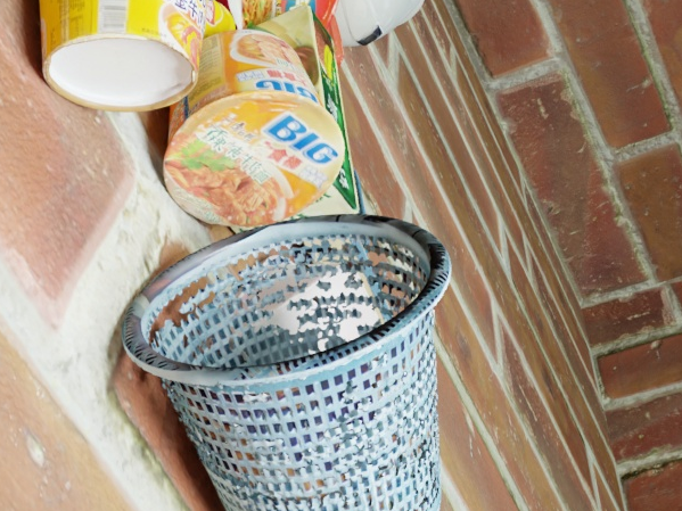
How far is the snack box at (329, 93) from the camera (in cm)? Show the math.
Edge pixels: (289, 10), (338, 214)
True size ≈ 20.6 cm
Size in pixels = √((338 - 289)² + (214 - 10)²) = 210 px
Focal length ≈ 1040 px
Distance from the camera = focal length · true size / size in pixels = 1040 · 20.6 / 210 = 102.0 cm
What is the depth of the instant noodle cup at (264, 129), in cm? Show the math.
Edge pixels: (251, 29), (251, 228)
True size ≈ 17.1 cm
Size in pixels = 228 - 29 = 199 px
Distance from the camera = focal length · true size / size in pixels = 1040 · 17.1 / 199 = 89.4 cm
